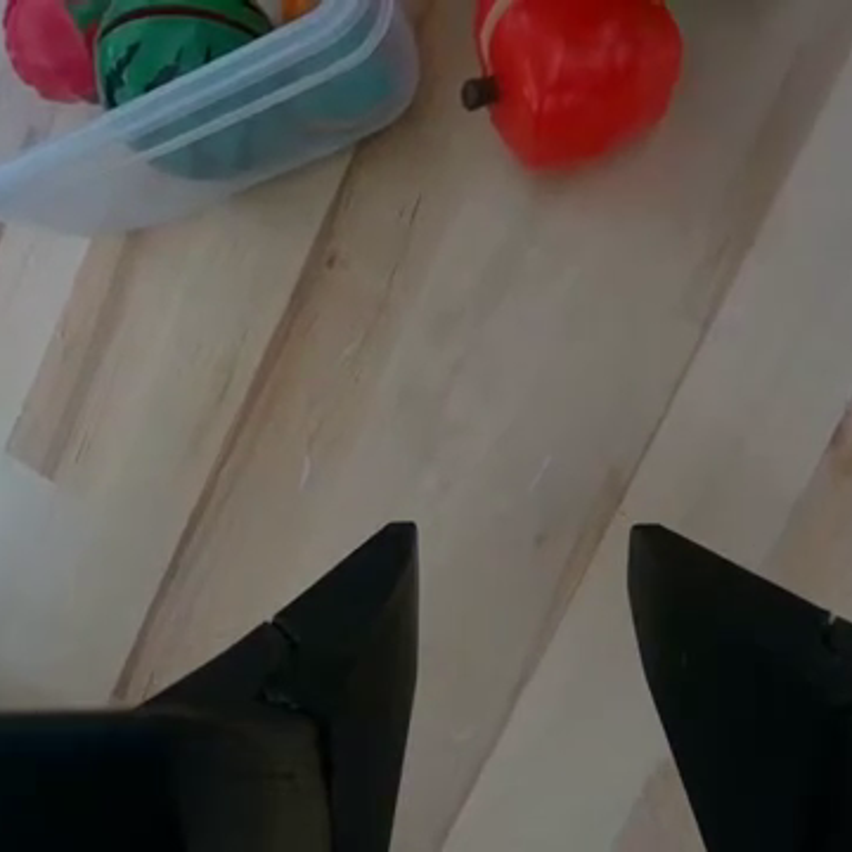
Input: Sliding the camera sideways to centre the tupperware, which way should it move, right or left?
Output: Left
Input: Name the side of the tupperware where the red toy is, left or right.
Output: Right
